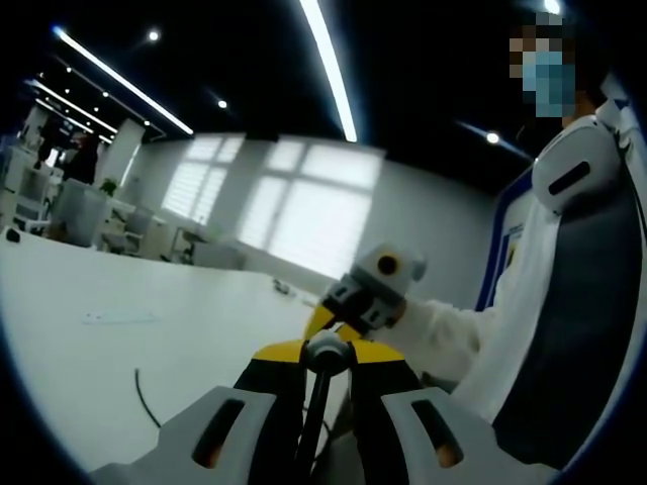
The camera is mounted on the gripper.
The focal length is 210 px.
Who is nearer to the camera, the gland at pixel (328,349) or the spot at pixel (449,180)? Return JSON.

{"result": "gland at pixel (328,349)"}

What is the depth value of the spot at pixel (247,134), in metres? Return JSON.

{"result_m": 3.0}

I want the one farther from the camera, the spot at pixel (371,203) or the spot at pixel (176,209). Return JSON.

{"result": "spot at pixel (176,209)"}

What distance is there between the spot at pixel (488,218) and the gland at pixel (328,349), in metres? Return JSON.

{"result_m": 2.8}

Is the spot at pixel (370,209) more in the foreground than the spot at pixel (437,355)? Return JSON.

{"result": false}

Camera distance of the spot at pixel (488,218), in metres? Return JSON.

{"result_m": 2.1}

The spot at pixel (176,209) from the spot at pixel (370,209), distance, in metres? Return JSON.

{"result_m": 3.3}

